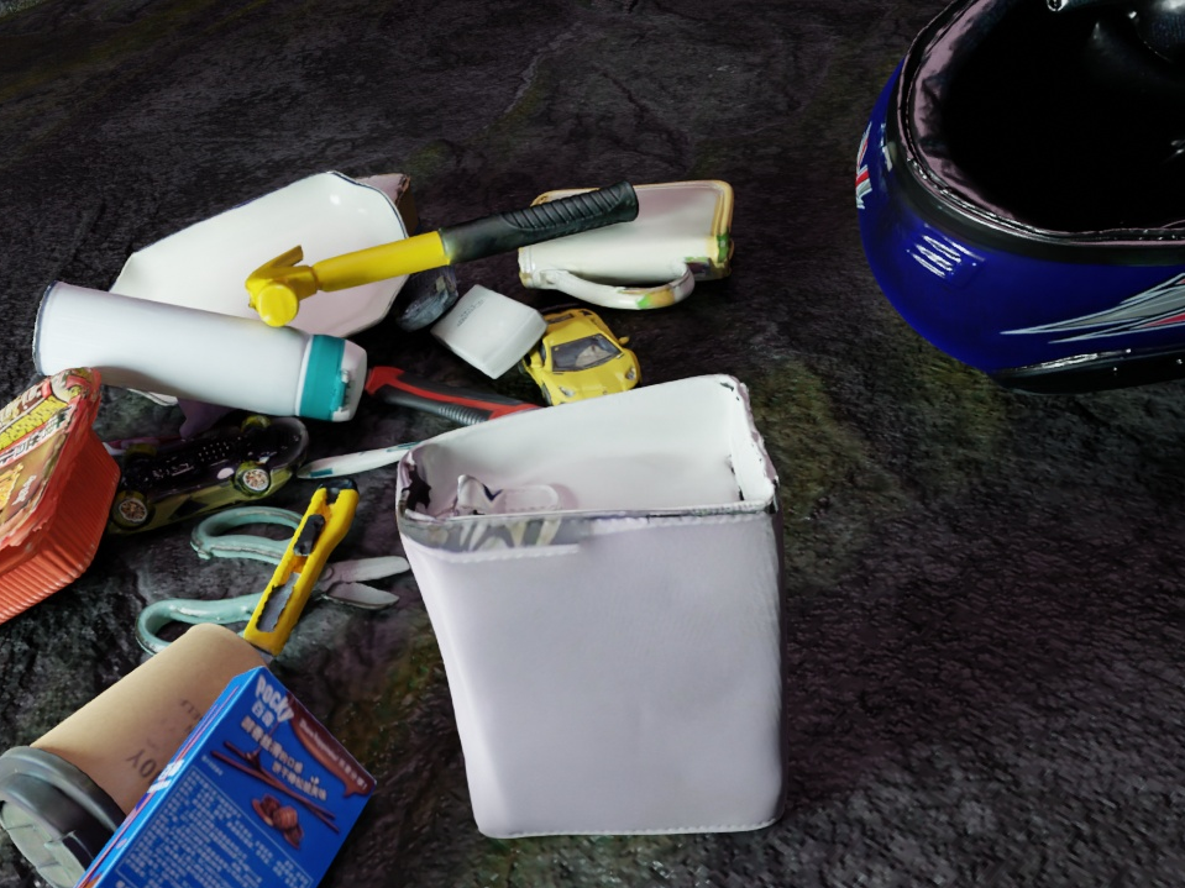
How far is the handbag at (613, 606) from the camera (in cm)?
48.3
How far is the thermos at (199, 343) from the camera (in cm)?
80.3
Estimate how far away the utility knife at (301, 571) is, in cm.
66.9
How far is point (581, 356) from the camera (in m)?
0.78
